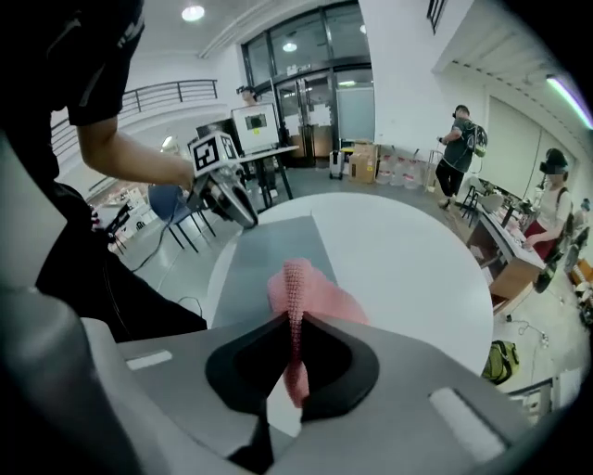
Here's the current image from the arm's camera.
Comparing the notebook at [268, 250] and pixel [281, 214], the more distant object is pixel [281, 214].
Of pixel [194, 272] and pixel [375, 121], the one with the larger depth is pixel [375, 121].
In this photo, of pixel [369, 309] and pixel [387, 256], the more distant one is pixel [387, 256].
